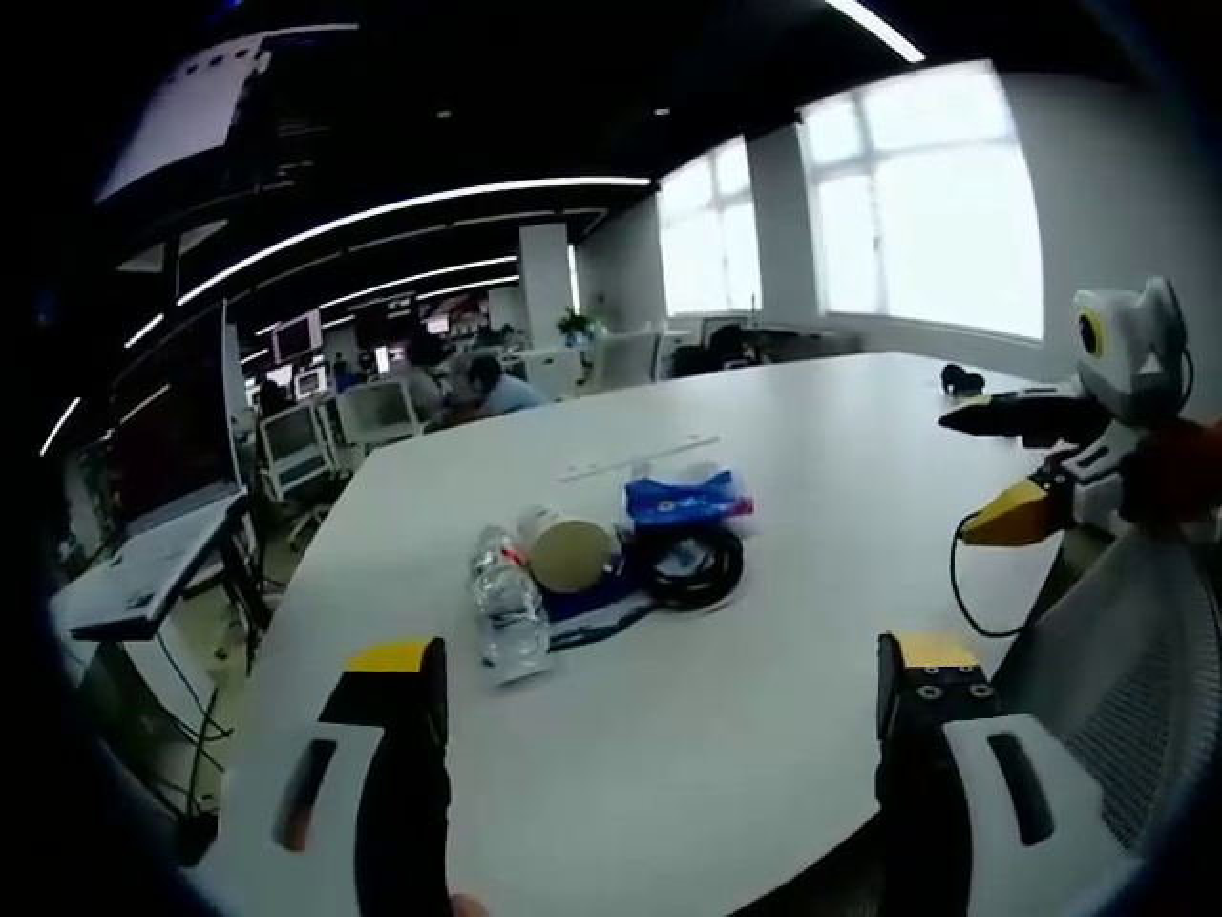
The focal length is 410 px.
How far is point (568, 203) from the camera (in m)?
4.510
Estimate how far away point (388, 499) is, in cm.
61.9
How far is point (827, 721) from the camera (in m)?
0.205
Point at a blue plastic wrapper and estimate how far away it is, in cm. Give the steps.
Pixel: (652, 501)
Endpoints: (627, 505), (740, 494)
Size in the image = √((740 − 627)² + (505 − 494)²) = 114 px
Real size ≈ 12.3 cm
Depth = focal length × real size ÷ size in the image = 410 × 12.3 ÷ 114 = 44.2 cm
